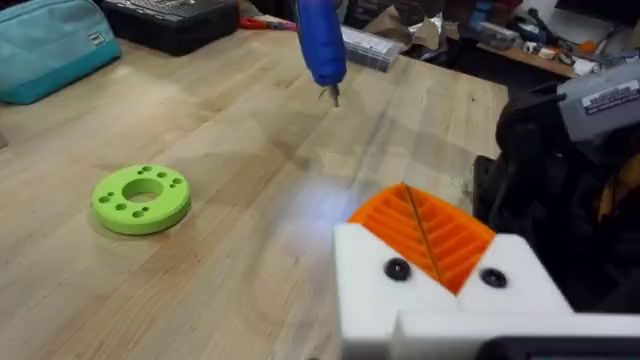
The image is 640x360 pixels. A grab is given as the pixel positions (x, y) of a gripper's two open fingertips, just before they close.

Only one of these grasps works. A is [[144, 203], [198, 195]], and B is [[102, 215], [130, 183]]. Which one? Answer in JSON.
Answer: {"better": "A", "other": "too_narrow"}

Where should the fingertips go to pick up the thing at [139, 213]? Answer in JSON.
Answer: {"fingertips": [[90, 195], [142, 201]]}

